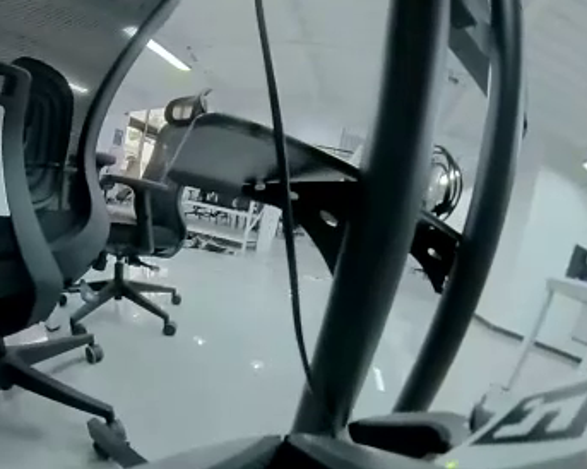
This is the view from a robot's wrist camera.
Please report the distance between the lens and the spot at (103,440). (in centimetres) around 32.2 cm
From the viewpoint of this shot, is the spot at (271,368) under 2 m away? yes
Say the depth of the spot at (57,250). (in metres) around 0.328 m
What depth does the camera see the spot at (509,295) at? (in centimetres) around 271.9 cm
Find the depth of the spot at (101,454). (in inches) around 13.1 in
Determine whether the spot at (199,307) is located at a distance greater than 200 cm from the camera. no
